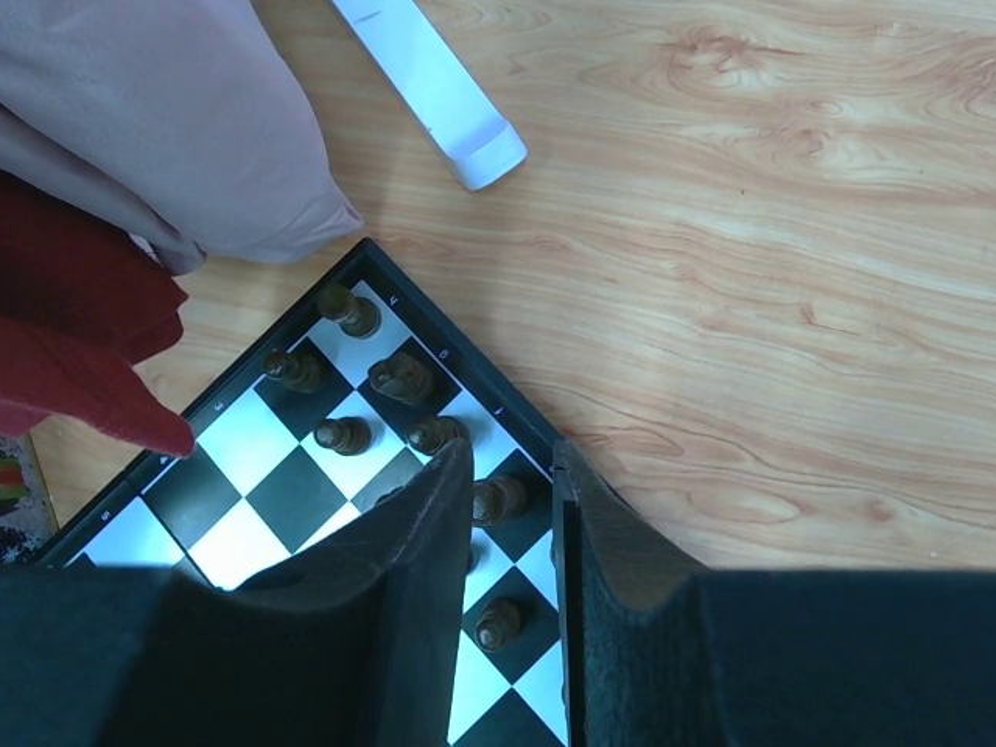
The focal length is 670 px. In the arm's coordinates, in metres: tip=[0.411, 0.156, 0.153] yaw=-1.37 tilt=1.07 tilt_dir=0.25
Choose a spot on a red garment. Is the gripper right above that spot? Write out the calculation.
Red garment: pixel (28, 299)
Where the gripper would land: (553, 481)
Offset right in the picture ≈ -0.136 m
Offset up in the picture ≈ 0.044 m
Picture right, in the arm's axes = (cos(yaw), sin(yaw)) = (cos(-1.37), sin(-1.37)) = (0.199, -0.980)
Picture up, in the arm's axes = (-sin(yaw), cos(yaw)) = (0.980, 0.199)
Move = offset right × picture right + offset up × picture up = -0.136 × (0.199, -0.980) + 0.044 × (0.980, 0.199) = (0.016, 0.142) m
Goal = tip + move = (0.411, 0.156) + (0.016, 0.142) = (0.427, 0.298) m
Length of the move = √(0.016² + 0.142²) = 0.143 m
Lined up (within 0.02 m)? 0.143 ≥ 0.02, so no
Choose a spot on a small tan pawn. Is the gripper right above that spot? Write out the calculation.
Small tan pawn: pixel (340, 434)
Where the gripper would land: (553, 481)
Offset right in the picture ≈ -0.076 m
Offset up in the picture ≈ 0.014 m
Picture right, in the arm's axes = (cos(yaw), sin(yaw)) = (cos(-1.37), sin(-1.37)) = (0.199, -0.980)
Picture up, in the arm's axes = (-sin(yaw), cos(yaw)) = (0.980, 0.199)
Move = offset right × picture right + offset up × picture up = -0.076 × (0.199, -0.980) + 0.014 × (0.980, 0.199) = (-0.001, 0.077) m
Goal = tip + move = (0.411, 0.156) + (-0.001, 0.077) = (0.410, 0.233) m
Length of the move = √((-0.001)² + 0.077²) = 0.077 m
Lined up (within 0.02 m)? 0.077 ≥ 0.02, so no
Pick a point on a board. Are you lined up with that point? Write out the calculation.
Board: pixel (212, 514)
Where the gripper would land: (553, 481)
Offset right in the picture ≈ -0.138 m
Offset up in the picture ≈ -0.015 m
Picture right, in the arm's axes = (cos(yaw), sin(yaw)) = (cos(-1.37), sin(-1.37)) = (0.199, -0.980)
Picture up, in the arm's axes = (-sin(yaw), cos(yaw)) = (0.980, 0.199)
Move = offset right × picture right + offset up × picture up = -0.138 × (0.199, -0.980) + (-0.015) × (0.980, 0.199) = (-0.042, 0.132) m
Goal = tip + move = (0.411, 0.156) + (-0.042, 0.132) = (0.369, 0.288) m
Length of the move = √((-0.042)² + 0.132²) = 0.139 m
Lined up (within 0.02 m)? 0.139 ≥ 0.02, so no
